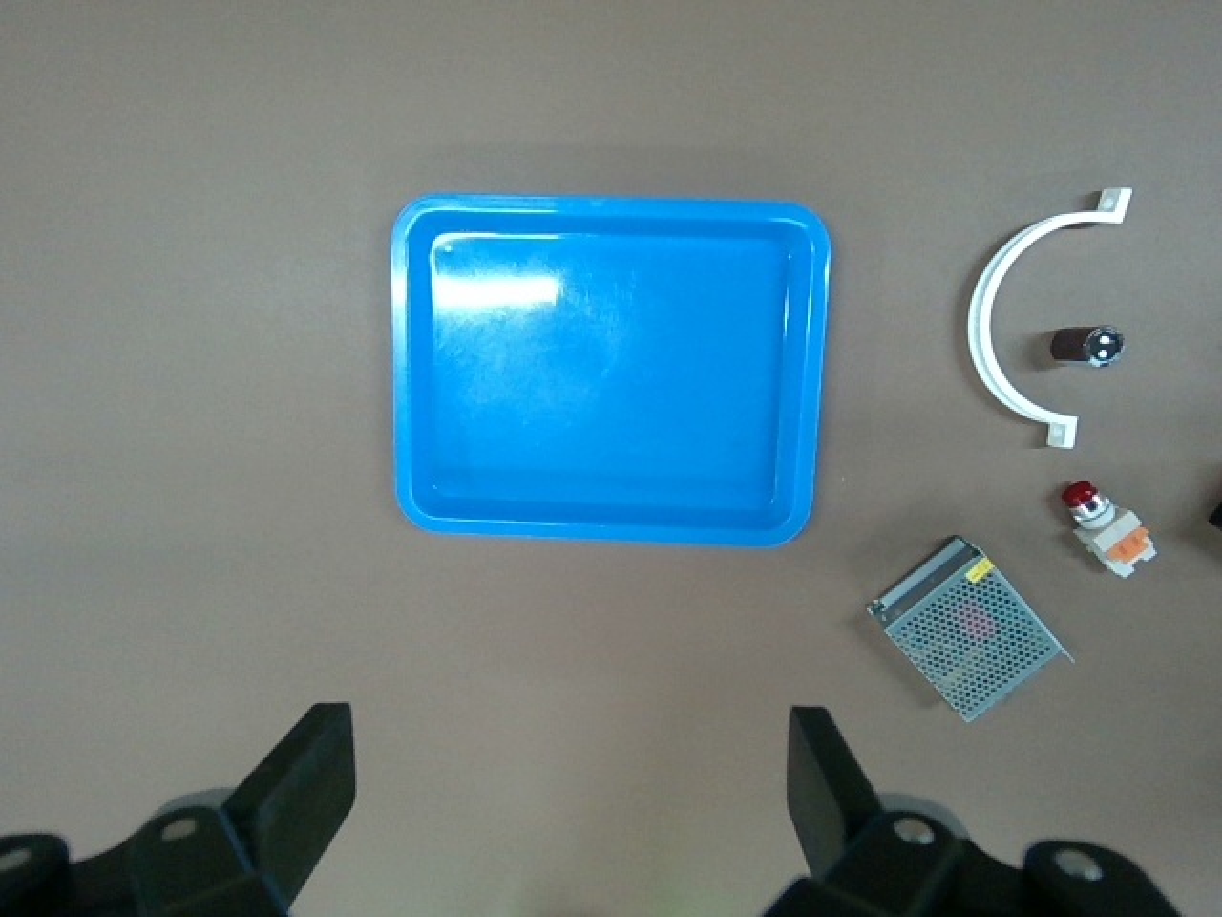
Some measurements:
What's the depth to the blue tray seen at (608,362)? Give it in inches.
I'd estimate 23.7 inches.

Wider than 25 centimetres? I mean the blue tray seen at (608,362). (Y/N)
Y.

